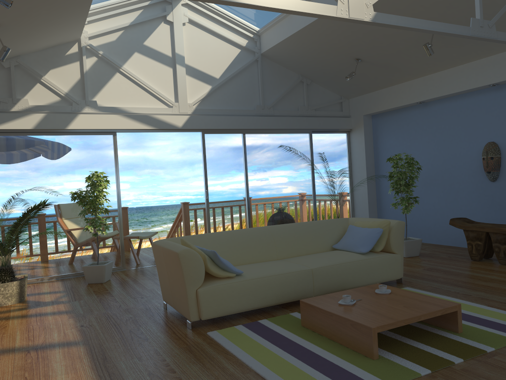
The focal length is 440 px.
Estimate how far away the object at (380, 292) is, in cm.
342.2
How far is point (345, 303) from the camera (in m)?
3.19
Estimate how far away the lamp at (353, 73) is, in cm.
660.0
